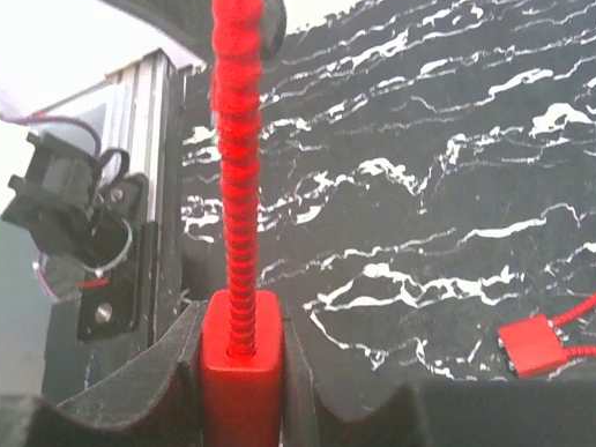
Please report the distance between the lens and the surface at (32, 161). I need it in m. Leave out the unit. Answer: 0.41
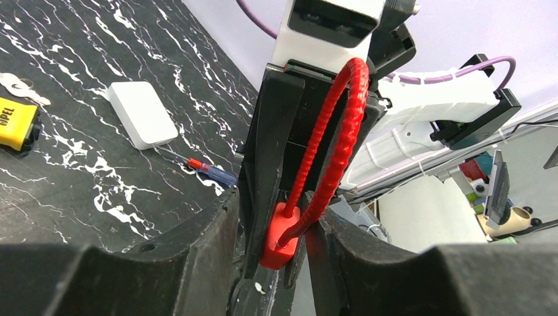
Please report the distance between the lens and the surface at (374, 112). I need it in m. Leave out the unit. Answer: 0.16
